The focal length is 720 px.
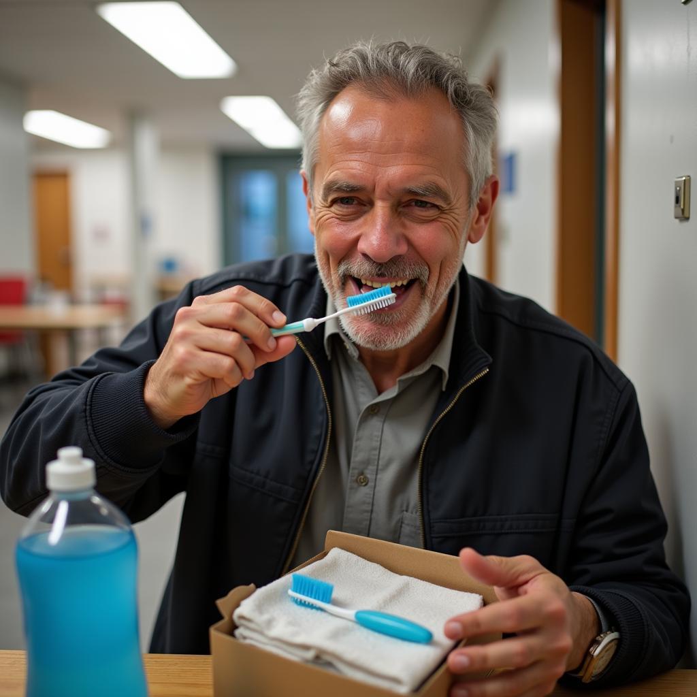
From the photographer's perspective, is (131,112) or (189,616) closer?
(189,616)

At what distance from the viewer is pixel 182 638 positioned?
4.24ft

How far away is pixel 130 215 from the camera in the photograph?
933 centimetres

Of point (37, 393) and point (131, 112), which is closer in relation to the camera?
point (37, 393)

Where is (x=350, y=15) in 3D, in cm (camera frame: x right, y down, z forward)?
(2, -256, 558)

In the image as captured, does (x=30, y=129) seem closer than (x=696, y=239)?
No

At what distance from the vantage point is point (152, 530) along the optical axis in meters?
3.63

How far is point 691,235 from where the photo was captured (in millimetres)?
1203

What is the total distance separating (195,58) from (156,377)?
6461 mm

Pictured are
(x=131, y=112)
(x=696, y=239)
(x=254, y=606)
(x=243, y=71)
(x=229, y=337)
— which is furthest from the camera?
(x=131, y=112)

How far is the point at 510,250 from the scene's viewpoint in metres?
4.57

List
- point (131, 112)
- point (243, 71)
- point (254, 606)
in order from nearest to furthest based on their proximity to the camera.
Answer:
point (254, 606) < point (243, 71) < point (131, 112)

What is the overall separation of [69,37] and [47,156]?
7.69 m

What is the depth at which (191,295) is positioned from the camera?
4.72ft

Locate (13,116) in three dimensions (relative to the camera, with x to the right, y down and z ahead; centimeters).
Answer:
(-357, -248, 774)

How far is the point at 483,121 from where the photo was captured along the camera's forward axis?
4.44 feet

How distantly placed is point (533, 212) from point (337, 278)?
2.61m

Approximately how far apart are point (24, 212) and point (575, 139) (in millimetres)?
6720

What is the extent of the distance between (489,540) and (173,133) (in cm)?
1134

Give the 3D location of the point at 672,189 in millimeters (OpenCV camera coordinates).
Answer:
(583, -286, 1306)

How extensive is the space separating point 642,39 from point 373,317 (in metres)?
0.88

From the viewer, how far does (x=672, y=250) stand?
1.32 meters

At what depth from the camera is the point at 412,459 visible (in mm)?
1266
